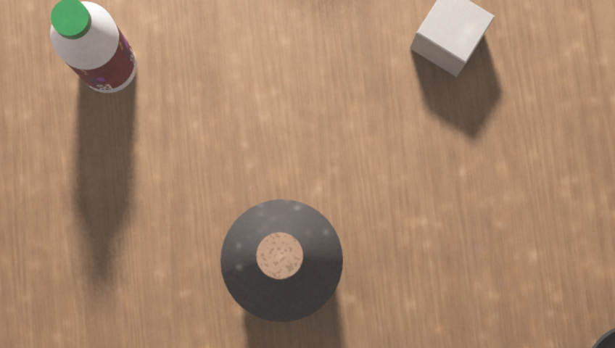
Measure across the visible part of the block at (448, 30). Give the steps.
True span: about 5.2 cm
Edges: (426, 16), (475, 47)
Span in pixels = sqrt((475 - 426)^2 + (47 - 16)^2) = 58 px
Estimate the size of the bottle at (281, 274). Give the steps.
True span: about 8.6 cm
Edges: (281, 199), (281, 321)
Span in pixels = 321 - 199 = 122 px
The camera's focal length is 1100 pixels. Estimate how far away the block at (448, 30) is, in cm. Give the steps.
Depth = focal length * true span / span in pixels = 1100 * 5.2 / 58 = 98.6 cm
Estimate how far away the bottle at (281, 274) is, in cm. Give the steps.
Depth = focal length * true span / span in pixels = 1100 * 8.6 / 122 = 77.5 cm
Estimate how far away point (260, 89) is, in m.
1.038
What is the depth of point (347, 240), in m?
1.021
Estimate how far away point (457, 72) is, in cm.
102.0
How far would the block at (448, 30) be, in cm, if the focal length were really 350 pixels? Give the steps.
Depth = focal length * true span / span in pixels = 350 * 5.2 / 58 = 31.4 cm
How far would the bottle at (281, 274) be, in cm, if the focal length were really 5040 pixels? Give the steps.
Depth = focal length * true span / span in pixels = 5040 * 8.6 / 122 = 355.3 cm
